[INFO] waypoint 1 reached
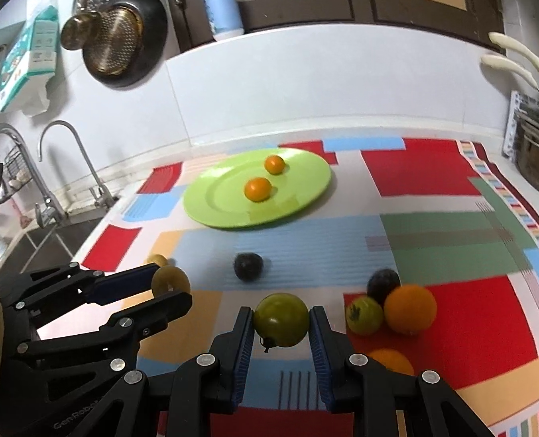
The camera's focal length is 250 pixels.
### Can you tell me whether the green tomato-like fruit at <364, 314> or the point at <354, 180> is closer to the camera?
The green tomato-like fruit at <364, 314>.

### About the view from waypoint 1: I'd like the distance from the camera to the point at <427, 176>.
323 mm.

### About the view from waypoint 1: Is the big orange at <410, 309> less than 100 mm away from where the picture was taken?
No.

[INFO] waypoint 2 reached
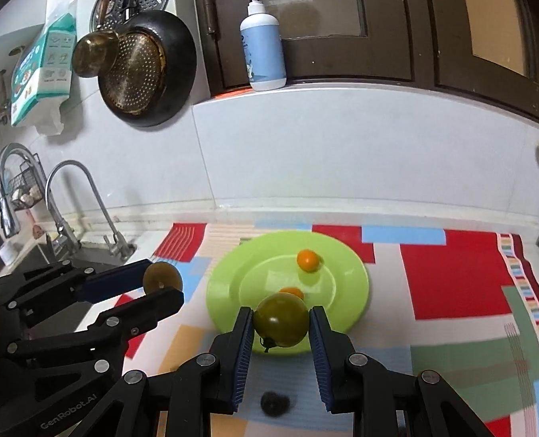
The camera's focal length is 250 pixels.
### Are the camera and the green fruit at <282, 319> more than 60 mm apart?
Yes.

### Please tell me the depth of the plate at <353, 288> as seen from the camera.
289 mm.

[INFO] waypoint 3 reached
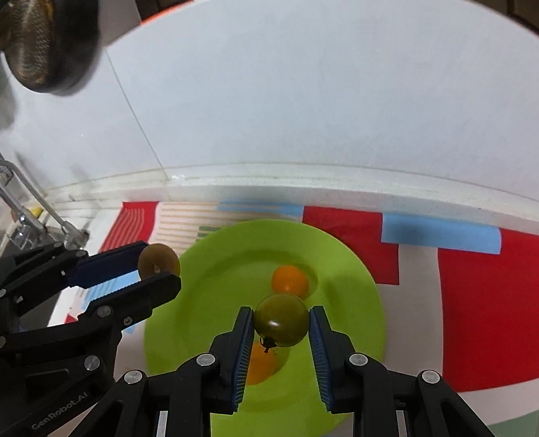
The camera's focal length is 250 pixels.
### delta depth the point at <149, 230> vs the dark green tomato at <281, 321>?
211 mm.

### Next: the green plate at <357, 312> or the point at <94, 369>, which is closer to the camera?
The point at <94, 369>.

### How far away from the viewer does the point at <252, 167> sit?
270 mm.

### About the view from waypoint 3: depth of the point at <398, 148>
201 mm.

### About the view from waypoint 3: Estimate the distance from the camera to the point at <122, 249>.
131 mm.

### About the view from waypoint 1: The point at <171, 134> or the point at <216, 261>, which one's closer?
The point at <216, 261>.

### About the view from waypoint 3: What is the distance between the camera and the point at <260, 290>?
222 mm.

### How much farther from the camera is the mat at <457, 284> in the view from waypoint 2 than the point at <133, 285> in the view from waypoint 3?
165 mm.

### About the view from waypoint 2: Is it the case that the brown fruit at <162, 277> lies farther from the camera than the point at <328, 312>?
No.

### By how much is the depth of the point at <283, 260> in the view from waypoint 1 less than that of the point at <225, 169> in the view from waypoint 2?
184 mm.

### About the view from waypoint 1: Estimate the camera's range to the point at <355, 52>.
342 mm.

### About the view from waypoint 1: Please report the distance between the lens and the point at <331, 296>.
198 mm.

